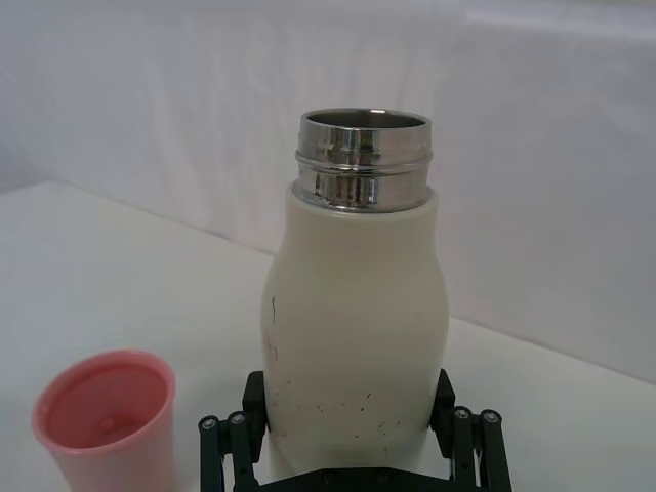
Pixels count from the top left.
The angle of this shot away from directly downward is 61 degrees.
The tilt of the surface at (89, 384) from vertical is 10 degrees.
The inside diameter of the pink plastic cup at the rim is 2.4 in.
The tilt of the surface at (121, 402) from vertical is 7 degrees.
